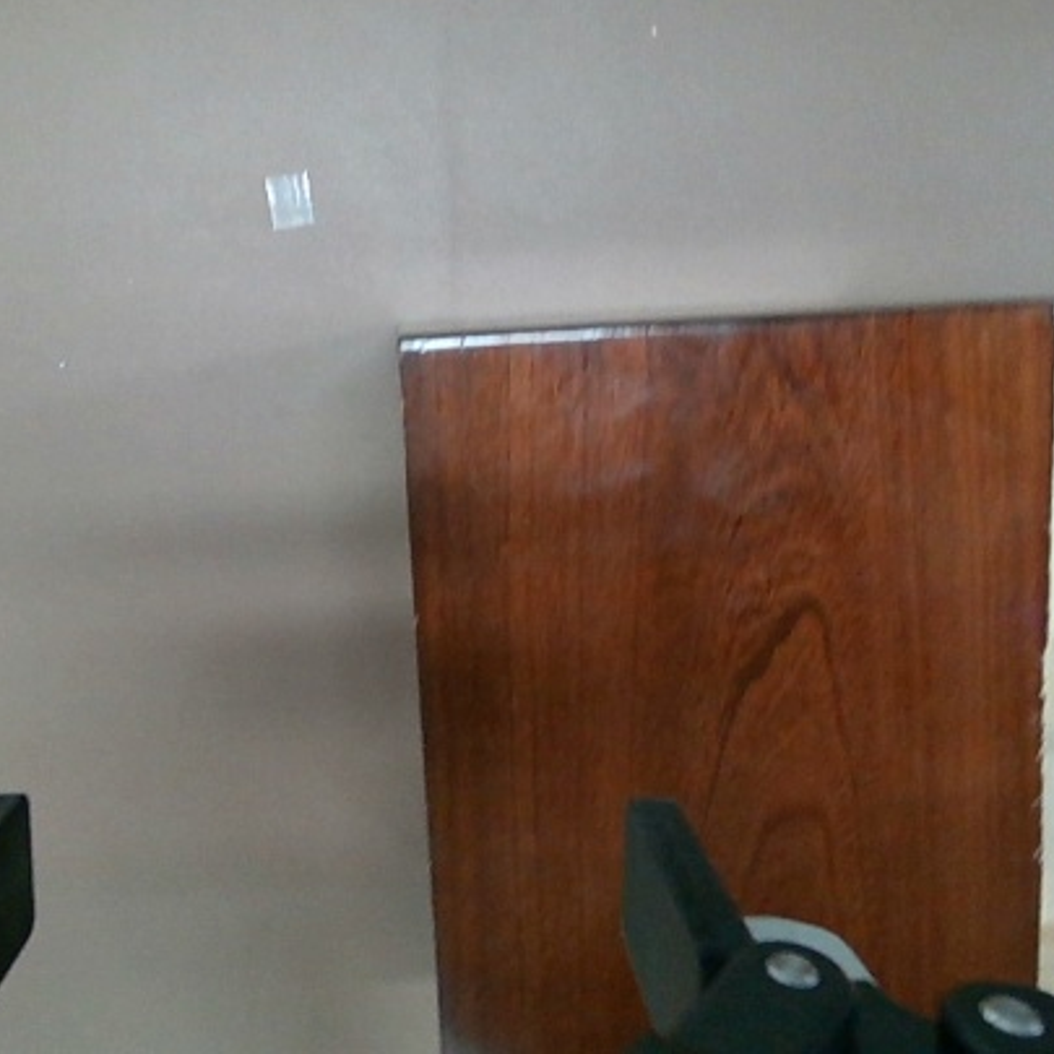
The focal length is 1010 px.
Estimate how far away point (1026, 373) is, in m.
0.389
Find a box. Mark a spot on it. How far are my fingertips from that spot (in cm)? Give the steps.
Where the fingertips would meet: at (329, 822), depth ≈ 16.4 cm
Box: at (724, 667), depth ≈ 40.5 cm
Ahead = object depth - fingertip depth = 40.5 - 16.4 = 24.1 cm
Right of the fingertips ≈ 14.4 cm
Down from the fingertips ≈ 2.9 cm
Straight-line distance = sqrt(ahead^2 + right^2 + down^2) = sqrt(24.1^2 + 14.4^2 + 2.9^2) = 28.2 cm
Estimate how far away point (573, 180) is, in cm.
58.1
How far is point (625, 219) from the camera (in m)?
0.584
